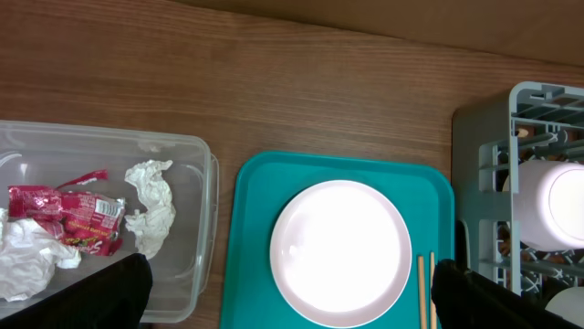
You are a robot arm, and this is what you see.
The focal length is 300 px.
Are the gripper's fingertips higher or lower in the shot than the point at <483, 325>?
higher
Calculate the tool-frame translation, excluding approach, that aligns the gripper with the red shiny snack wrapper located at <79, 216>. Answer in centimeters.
left by 26.5 centimeters and down by 14.6 centimeters
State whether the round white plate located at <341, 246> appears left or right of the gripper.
right
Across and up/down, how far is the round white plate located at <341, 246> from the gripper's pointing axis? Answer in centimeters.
right by 6.6 centimeters and down by 20.2 centimeters
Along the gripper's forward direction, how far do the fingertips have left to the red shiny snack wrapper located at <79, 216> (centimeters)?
~22.9 centimeters
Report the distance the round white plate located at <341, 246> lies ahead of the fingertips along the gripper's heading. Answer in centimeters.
~24.1 centimeters
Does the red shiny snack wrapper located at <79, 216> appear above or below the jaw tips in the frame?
above
